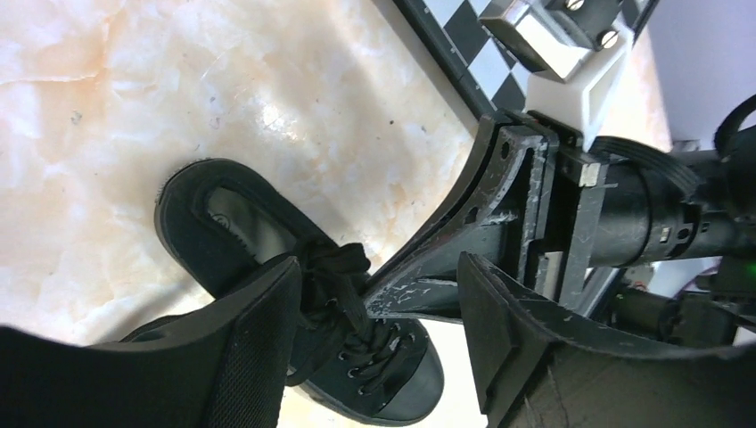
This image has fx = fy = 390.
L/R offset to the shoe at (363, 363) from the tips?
left 1.4 centimeters
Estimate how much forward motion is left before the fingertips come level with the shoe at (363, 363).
0.8 centimeters
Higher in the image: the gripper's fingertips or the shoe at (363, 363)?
the gripper's fingertips
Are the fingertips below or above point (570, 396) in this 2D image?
above
